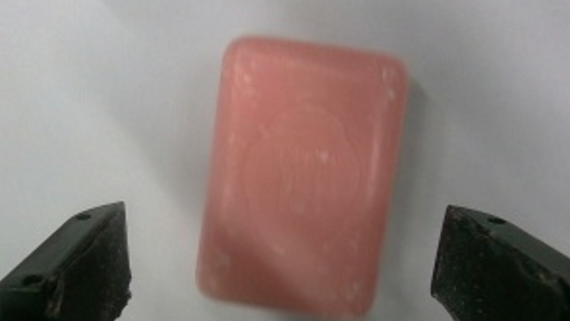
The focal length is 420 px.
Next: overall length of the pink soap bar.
7.5 centimeters.

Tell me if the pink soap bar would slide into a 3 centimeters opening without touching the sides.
No.

